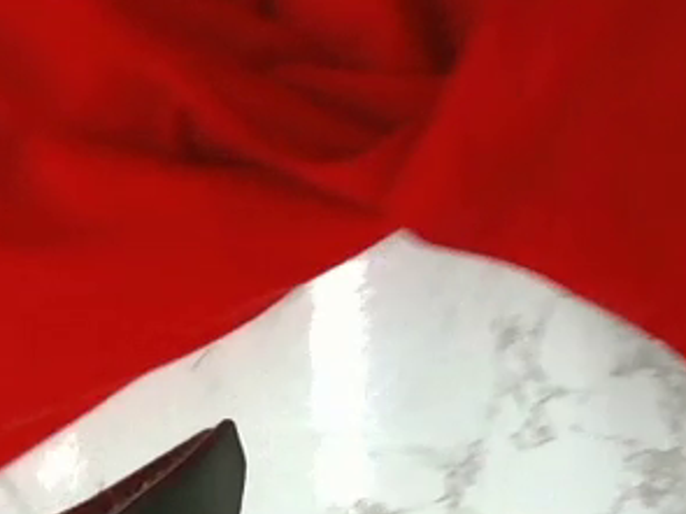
Let me know whether the spot at column 131, row 275 is farther from the camera than 60 centimetres. Return a boolean.
=> False
Which one is closer to the lens, the spot at column 659, row 361 or the spot at column 670, row 103, in this image?
=> The spot at column 670, row 103.
Of the spot at column 531, row 189 and the spot at column 131, row 238, which has the smaller depth?
=> The spot at column 531, row 189.
i need the depth for the spot at column 117, row 124
=> About 26.3 centimetres.
What is the depth value of the spot at column 82, row 440?
=> About 32.1 centimetres.
What's the straight distance from the spot at column 670, row 103 over to the spot at column 131, row 275?
=> About 15.1 centimetres.
